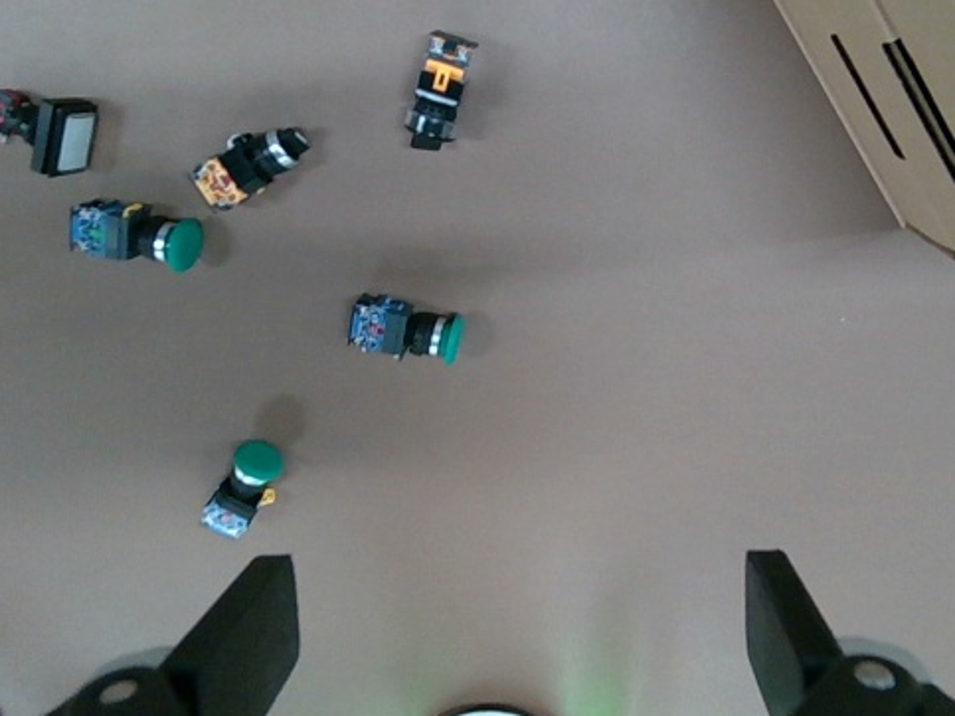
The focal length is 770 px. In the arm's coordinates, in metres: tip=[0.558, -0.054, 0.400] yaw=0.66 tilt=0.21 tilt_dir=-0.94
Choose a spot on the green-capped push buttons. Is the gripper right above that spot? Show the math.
Green-capped push buttons: pixel (408, 331)
Going straight down, the gripper lands at: (554, 187)
Error right in the picture ≈ -0.107 m
Error up in the picture ≈ -0.100 m
Picture right, in the arm's axes = (cos(yaw), sin(yaw)) = (cos(0.66), sin(0.66)) = (0.790, 0.613)
Picture up, in the arm's axes = (-sin(yaw), cos(yaw)) = (-0.613, 0.790)
Move = error right × picture right + error up × picture up = -0.107 × (0.790, 0.613) + (-0.100) × (-0.613, 0.790) = (-0.023, -0.145) m
New position = tip + move = (0.558, -0.054) + (-0.023, -0.145) = (0.535, -0.199) m
Distance to move = √((-0.023)² + (-0.145)²) = 0.147 m
Lined up (within 0.02 m)? 0.147 ≥ 0.02, so no
